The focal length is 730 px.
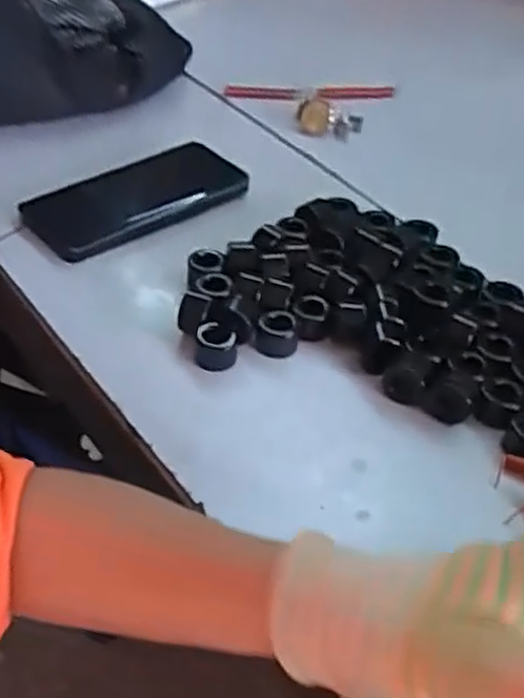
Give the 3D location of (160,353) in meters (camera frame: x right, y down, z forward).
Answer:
(-0.063, 0.005, 0.455)

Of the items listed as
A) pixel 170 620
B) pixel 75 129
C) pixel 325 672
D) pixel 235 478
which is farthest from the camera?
pixel 75 129

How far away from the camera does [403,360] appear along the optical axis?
443 millimetres

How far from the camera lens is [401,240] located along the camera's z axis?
1.753 feet

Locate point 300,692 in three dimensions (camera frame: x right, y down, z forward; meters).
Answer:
(0.055, 0.476, 0.949)

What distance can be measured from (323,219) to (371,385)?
6.00 inches

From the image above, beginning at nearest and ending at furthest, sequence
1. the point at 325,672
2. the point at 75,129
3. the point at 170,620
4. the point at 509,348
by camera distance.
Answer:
the point at 325,672
the point at 170,620
the point at 509,348
the point at 75,129

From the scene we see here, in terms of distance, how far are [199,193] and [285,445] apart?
0.255 metres

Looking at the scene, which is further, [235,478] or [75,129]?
[75,129]

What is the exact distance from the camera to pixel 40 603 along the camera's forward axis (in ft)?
1.051

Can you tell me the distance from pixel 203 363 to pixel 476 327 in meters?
0.167

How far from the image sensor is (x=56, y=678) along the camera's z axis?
0.989m

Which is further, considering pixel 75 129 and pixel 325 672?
pixel 75 129

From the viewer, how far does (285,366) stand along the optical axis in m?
0.461

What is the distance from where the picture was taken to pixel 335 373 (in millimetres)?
459

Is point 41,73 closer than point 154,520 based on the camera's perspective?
No

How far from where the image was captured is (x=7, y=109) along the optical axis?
26.07 inches

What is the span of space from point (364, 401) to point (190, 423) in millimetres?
105

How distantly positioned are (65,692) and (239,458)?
771 mm

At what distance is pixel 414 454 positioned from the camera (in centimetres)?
41.2

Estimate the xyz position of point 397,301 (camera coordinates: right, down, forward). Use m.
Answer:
(0.083, -0.026, 0.474)

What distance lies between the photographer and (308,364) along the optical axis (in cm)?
46.4

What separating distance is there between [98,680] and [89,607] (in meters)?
0.792
